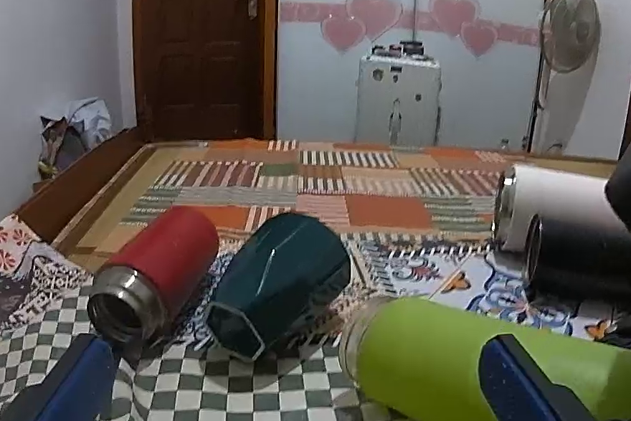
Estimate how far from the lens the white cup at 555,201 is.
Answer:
Roughly 13.6 inches.
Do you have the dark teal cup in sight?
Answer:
Yes.
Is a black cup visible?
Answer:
Yes.
